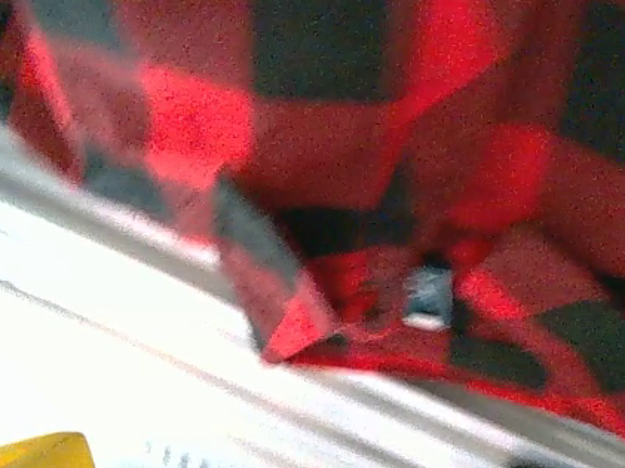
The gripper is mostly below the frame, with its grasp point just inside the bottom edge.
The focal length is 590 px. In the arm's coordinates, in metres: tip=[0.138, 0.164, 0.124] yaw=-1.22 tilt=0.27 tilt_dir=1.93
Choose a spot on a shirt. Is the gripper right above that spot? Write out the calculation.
Shirt: at (351, 55)
Going straight down, the gripper lands at: (468, 229)
Gap right in the picture ≈ -0.031 m
Gap up in the picture ≈ 0.052 m
Picture right, in the arm's axes = (cos(yaw), sin(yaw)) = (cos(-1.22), sin(-1.22)) = (0.344, -0.939)
Picture up, in the arm's axes = (-sin(yaw), cos(yaw)) = (0.939, 0.344)
Move = gap right × picture right + gap up × picture up = -0.031 × (0.344, -0.939) + 0.052 × (0.939, 0.344) = (0.038, 0.047) m
Goal = tip + move = (0.138, 0.164) + (0.038, 0.047) = (0.176, 0.211) m
Distance to move = √(0.038² + 0.047²) = 0.060 m
Lined up (within 0.02 m)? 0.060 ≥ 0.02, so no
